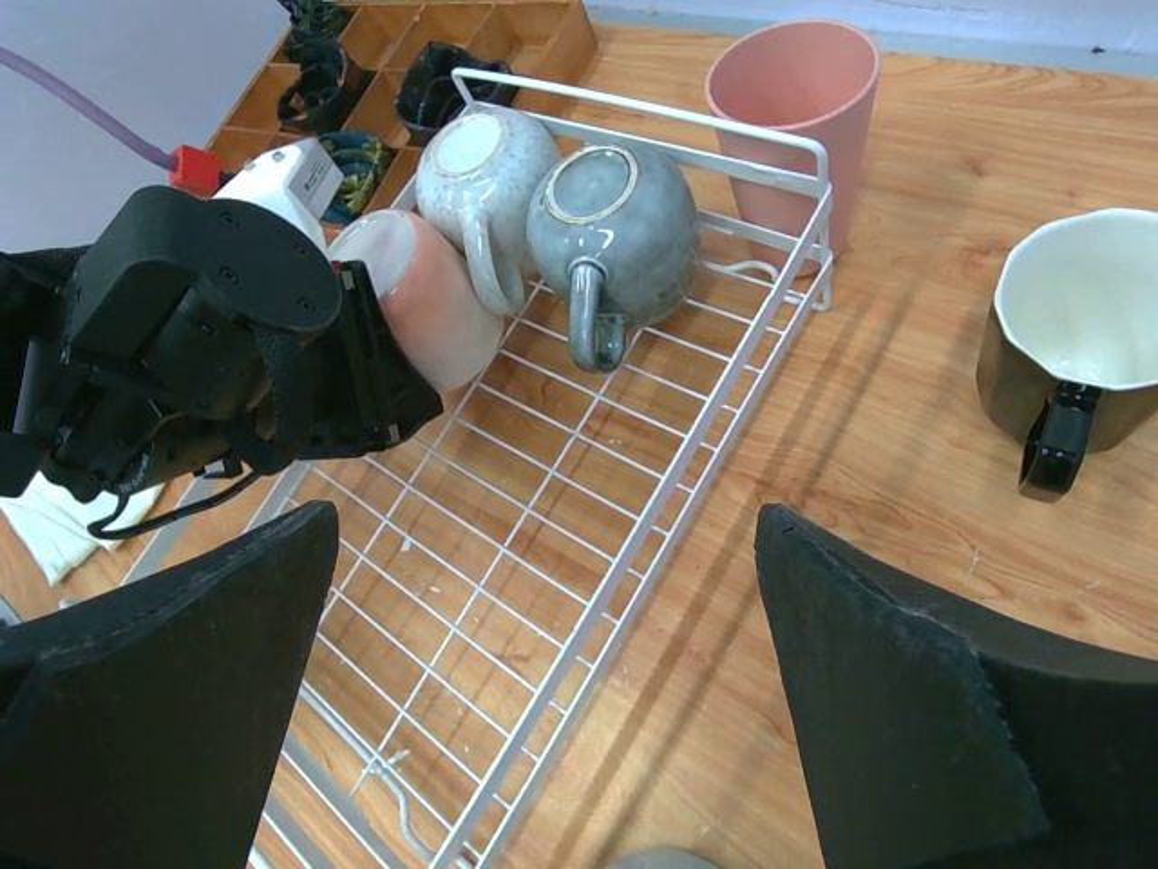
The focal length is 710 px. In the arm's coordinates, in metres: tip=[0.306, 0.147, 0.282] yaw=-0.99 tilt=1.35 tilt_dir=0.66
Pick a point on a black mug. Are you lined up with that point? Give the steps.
Black mug: at (1032, 362)
Spot straight below the gripper: (723, 681)
Offset right in the image ~ 0.150 m
Offset up in the image ~ 0.103 m
Image right, in the arm's axes = (cos(yaw), sin(yaw)) = (cos(-0.99), sin(-0.99)) = (0.549, -0.836)
Image up, in the arm's axes = (-sin(yaw), cos(yaw)) = (0.836, 0.549)
Move = offset right * image right + offset up * image up = 0.150 * (0.549, -0.836) + 0.103 * (0.836, 0.549) = (0.168, -0.069) m
Target = tip + move = (0.306, 0.147) + (0.168, -0.069) = (0.474, 0.078) m
Distance to move = sqrt(0.168**2 + (-0.069)**2) = 0.182 m
Lined up (within 0.02 m)? 0.182 >= 0.02, so no
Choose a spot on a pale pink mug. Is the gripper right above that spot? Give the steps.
Pale pink mug: at (798, 76)
Spot straight below the gripper: (723, 681)
Offset right in the image ~ 0.087 m
Offset up in the image ~ 0.310 m
Image right, in the arm's axes = (cos(yaw), sin(yaw)) = (cos(-0.99), sin(-0.99)) = (0.549, -0.836)
Image up, in the arm's axes = (-sin(yaw), cos(yaw)) = (0.836, 0.549)
Move = offset right * image right + offset up * image up = 0.087 * (0.549, -0.836) + 0.310 * (0.836, 0.549) = (0.307, 0.097) m
Target = tip + move = (0.306, 0.147) + (0.307, 0.097) = (0.613, 0.244) m
Distance to move = sqrt(0.307**2 + 0.097**2) = 0.322 m
Lined up (within 0.02 m)? 0.322 >= 0.02, so no
